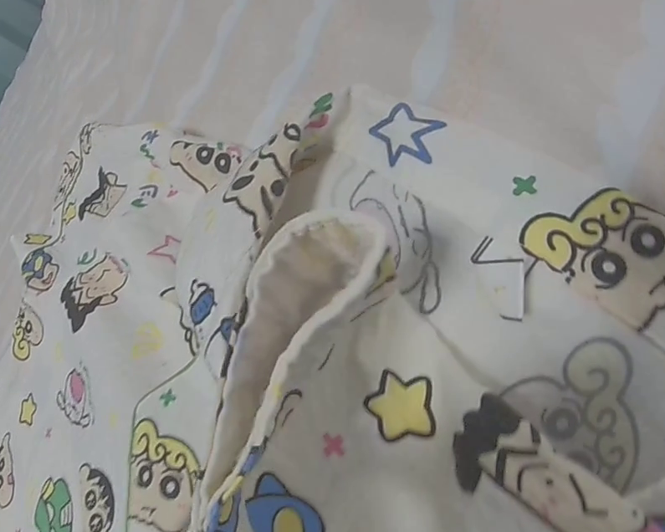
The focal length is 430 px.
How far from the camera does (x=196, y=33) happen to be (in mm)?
276

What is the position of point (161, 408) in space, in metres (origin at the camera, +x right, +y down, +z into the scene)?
(-0.068, 0.058, 0.161)

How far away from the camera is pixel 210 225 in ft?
0.568

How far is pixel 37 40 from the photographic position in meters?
0.803

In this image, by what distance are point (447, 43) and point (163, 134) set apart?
0.151 meters

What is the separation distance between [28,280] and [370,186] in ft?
0.813

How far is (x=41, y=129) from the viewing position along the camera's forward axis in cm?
49.3

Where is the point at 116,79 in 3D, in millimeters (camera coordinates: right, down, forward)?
(-187, -178, 352)

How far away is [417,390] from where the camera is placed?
114 mm

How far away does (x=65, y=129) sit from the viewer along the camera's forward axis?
1.312 feet

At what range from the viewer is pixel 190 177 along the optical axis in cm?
21.9

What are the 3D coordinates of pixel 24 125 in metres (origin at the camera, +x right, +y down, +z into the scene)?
(-0.479, -0.245, 0.572)

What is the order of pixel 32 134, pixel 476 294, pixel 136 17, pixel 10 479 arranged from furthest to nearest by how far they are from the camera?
1. pixel 32 134
2. pixel 136 17
3. pixel 10 479
4. pixel 476 294

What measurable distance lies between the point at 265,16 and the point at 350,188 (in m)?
0.140

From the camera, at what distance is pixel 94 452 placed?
0.180 metres

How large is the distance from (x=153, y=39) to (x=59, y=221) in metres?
0.167

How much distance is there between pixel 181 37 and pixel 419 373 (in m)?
0.289

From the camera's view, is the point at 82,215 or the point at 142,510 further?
the point at 82,215

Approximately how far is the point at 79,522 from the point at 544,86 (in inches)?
10.95

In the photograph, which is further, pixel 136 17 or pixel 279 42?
pixel 136 17

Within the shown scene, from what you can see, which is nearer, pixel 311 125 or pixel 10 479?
pixel 311 125

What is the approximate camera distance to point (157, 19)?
310mm

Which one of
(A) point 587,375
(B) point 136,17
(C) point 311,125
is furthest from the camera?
(B) point 136,17
